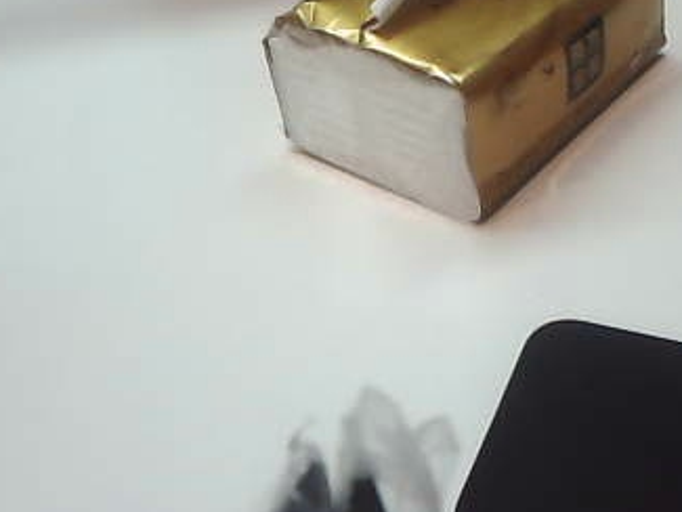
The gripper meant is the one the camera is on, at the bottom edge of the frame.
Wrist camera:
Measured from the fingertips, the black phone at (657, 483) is 15.8 cm away.
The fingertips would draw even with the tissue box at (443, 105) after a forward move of 21.1 cm.
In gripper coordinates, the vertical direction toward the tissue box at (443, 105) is down.
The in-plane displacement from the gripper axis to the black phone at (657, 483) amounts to 6.4 cm to the right and 10.8 cm down.
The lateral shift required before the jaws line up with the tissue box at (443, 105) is 1.3 cm to the right.
